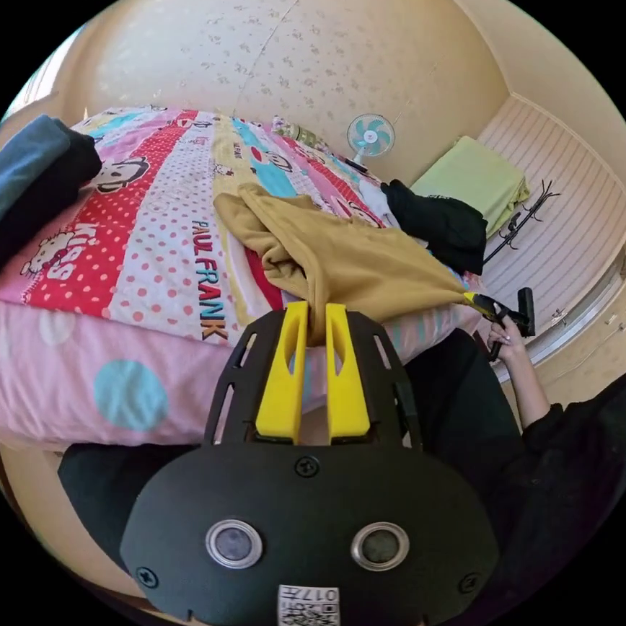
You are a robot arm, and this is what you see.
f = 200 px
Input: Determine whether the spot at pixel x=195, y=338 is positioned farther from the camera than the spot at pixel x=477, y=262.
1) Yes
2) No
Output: 2)
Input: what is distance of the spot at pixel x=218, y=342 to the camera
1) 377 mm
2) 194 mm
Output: 2)
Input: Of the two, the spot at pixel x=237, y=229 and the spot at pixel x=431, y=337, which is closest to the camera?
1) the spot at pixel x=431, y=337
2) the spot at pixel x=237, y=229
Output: 2)
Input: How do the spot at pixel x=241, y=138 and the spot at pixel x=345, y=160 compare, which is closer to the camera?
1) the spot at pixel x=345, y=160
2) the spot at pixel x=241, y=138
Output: 2)
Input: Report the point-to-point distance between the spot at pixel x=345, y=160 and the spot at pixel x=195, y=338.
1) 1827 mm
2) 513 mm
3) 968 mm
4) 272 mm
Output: 1)
